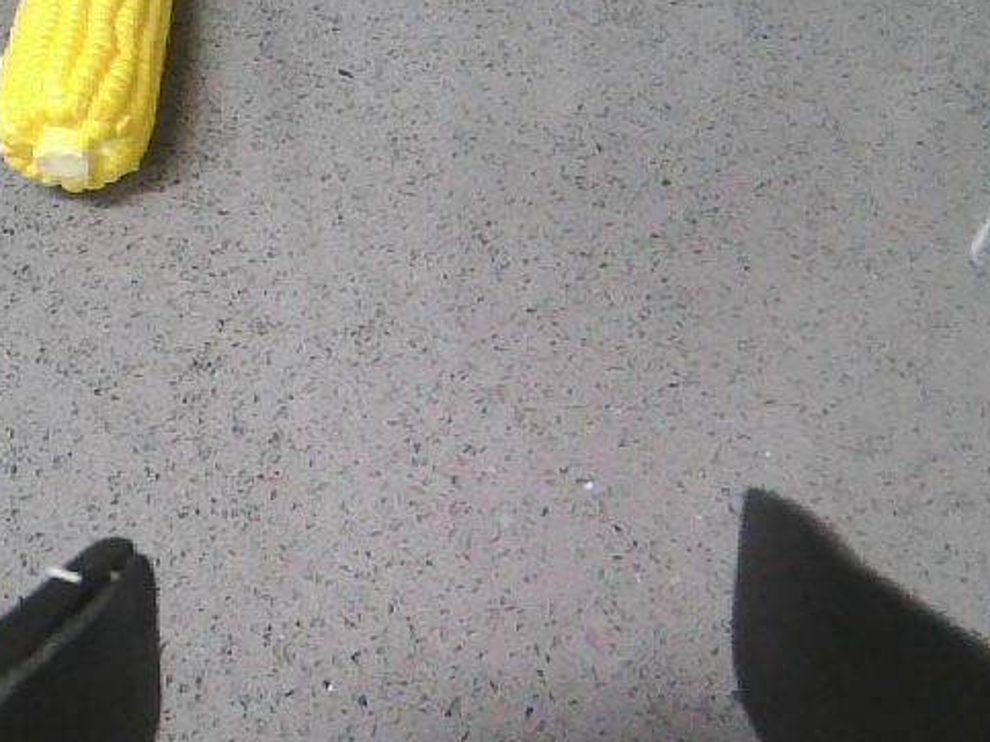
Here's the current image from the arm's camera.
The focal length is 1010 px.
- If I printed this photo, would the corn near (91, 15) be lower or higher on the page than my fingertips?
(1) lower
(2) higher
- 2
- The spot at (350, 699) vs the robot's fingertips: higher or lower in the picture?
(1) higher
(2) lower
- 2
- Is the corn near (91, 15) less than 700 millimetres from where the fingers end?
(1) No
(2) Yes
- 2
